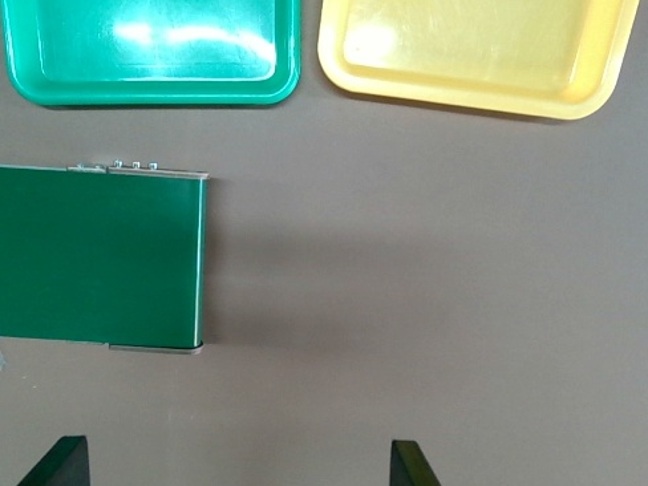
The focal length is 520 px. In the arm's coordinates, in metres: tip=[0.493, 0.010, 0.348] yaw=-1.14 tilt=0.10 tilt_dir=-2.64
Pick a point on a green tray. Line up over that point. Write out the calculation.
Green tray: at (110, 24)
Where the gripper would land: (260, 249)
Error right in the picture ≈ -0.128 m
Error up in the picture ≈ 0.207 m
Picture right, in the arm's axes = (cos(yaw), sin(yaw)) = (cos(-1.14), sin(-1.14)) = (0.418, -0.909)
Picture up, in the arm's axes = (-sin(yaw), cos(yaw)) = (0.909, 0.418)
Move = error right × picture right + error up × picture up = -0.128 × (0.418, -0.909) + 0.207 × (0.909, 0.418) = (0.135, 0.203) m
Goal = tip + move = (0.493, 0.010) + (0.135, 0.203) = (0.628, 0.213) m
Length of the move = √(0.135² + 0.203²) = 0.244 m
Lined up to begin with (within 0.02 m)? 0.244 ≥ 0.02, so no
